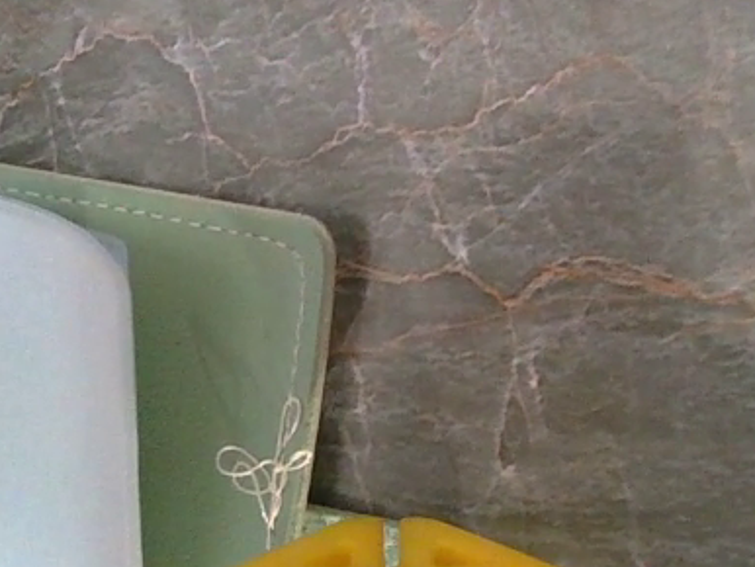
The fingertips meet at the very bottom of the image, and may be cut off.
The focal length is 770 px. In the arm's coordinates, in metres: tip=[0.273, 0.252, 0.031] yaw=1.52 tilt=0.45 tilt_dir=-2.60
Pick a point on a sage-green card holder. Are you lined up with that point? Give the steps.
Sage-green card holder: pixel (231, 282)
Going straight down, the gripper lands at: (423, 505)
Gap right in the picture: about -0.028 m
Gap up in the picture: about 0.032 m
Picture right, in the arm's axes = (cos(yaw), sin(yaw)) = (cos(1.52), sin(1.52)) = (0.051, 0.999)
Picture up, in the arm's axes = (-sin(yaw), cos(yaw)) = (-0.999, 0.051)
Move = gap right * picture right + gap up * picture up = -0.028 * (0.051, 0.999) + 0.032 * (-0.999, 0.051) = (-0.033, -0.026) m
Goal = tip + move = (0.273, 0.252) + (-0.033, -0.026) = (0.240, 0.226) m
Distance to move = sqrt((-0.033)^2 + (-0.026)^2) = 0.042 m
Lined up (within 0.02 m)? 0.042 >= 0.02, so no
